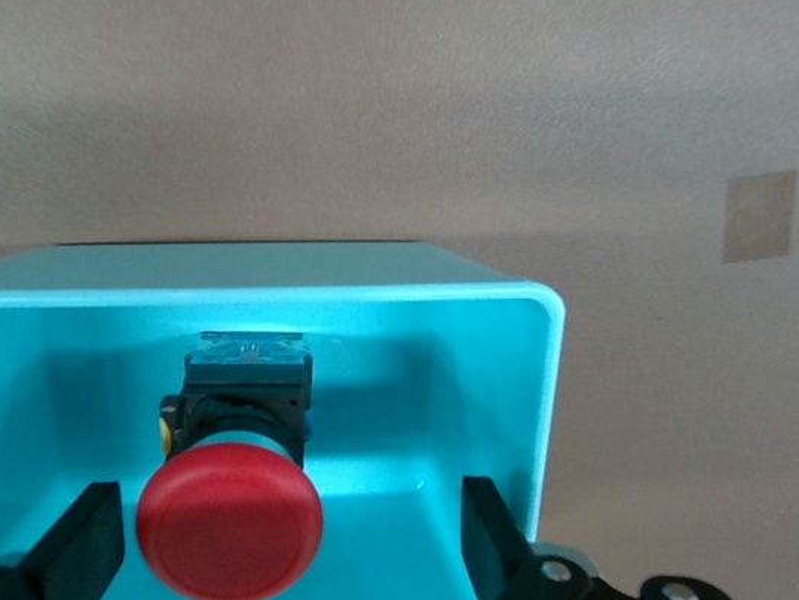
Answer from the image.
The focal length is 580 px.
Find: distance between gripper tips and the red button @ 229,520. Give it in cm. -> 5.4 centimetres
